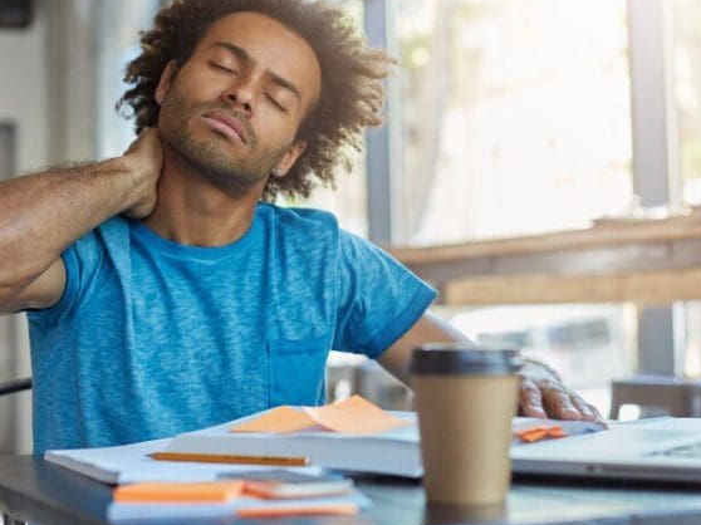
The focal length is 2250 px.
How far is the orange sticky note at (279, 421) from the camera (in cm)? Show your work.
Endpoints: (232, 427), (317, 426)
True span ≈ 7.3 cm
Span in the image = √((317 − 232)² + (427 − 426)²) = 85 px
Distance = focal length × true span / span in the image = 2250 × 7.3 / 85 = 193.2 cm
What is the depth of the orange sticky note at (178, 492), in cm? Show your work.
Endpoints: (112, 495), (242, 491)
True span ≈ 9.4 cm
Span in the image = √((242 − 112)² + (495 − 491)²) = 130 px
Distance = focal length × true span / span in the image = 2250 × 9.4 / 130 = 162.7 cm
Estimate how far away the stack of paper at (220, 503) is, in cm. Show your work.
Endpoints: (111, 501), (364, 498)
True span ≈ 18.2 cm
Span in the image = √((364 − 111)² + (501 − 498)²) = 253 px
Distance = focal length × true span / span in the image = 2250 × 18.2 / 253 = 161.9 cm
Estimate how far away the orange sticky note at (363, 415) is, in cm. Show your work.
Endpoints: (317, 424), (410, 420)
True span ≈ 8.0 cm
Span in the image = √((410 − 317)² + (424 − 420)²) = 93 px
Distance = focal length × true span / span in the image = 2250 × 8.0 / 93 = 193.5 cm
